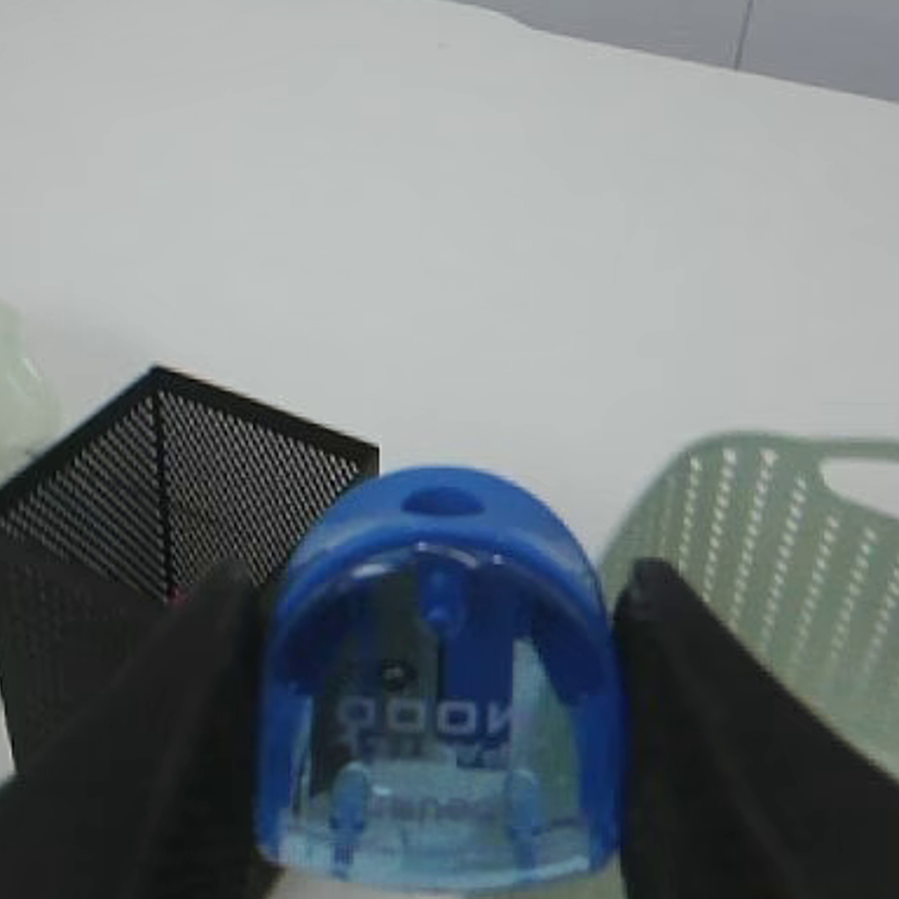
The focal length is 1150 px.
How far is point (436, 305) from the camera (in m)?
0.557
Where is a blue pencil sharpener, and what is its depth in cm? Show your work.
Pixel: (438, 680)
Opposite edges: (435, 891), (445, 467)
Size in pixels = sqrt((445 - 435)^2 + (891 - 467)^2) = 424 px
Real size ≈ 4.2 cm
Distance from the camera = focal length * real size / size in pixels = 1150 * 4.2 / 424 = 11.4 cm
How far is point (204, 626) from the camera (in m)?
0.100
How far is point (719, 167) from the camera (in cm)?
71.2
